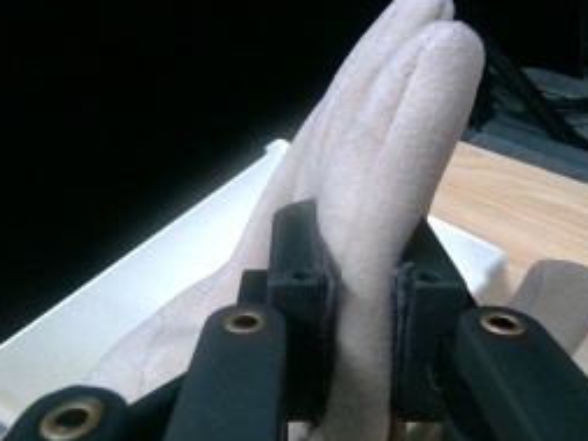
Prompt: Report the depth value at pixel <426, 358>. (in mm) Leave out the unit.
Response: 80

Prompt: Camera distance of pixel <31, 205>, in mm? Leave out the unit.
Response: 769

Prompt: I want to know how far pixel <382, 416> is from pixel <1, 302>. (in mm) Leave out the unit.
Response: 852

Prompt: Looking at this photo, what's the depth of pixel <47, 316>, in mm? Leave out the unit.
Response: 347

